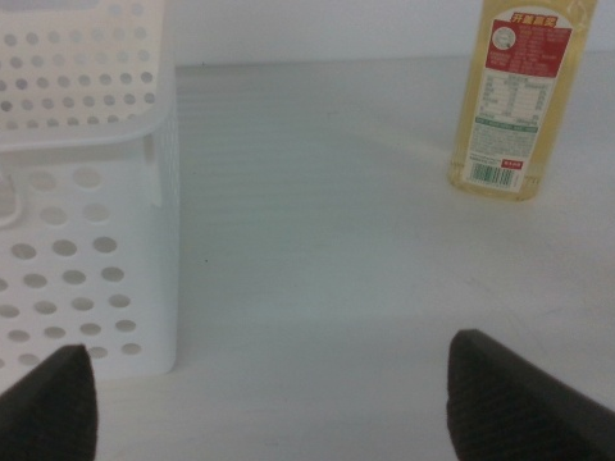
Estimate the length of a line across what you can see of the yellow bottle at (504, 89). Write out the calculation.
True span ~ 5.7 cm
Opposite edges: (468, 82), (565, 103)
Apparent span = sqrt((565 - 468)**2 + (103 - 82)**2) = 99 px
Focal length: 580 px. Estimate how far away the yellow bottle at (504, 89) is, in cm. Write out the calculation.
Distance from the camera = focal length * true span / apparent span = 580 * 5.7 / 99 = 33.4 cm
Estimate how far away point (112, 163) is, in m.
0.20
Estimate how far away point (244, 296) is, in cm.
33.7
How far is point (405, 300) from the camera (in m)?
0.33
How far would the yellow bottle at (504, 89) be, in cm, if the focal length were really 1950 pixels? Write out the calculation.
Distance from the camera = focal length * true span / apparent span = 1950 * 5.7 / 99 = 112.3 cm
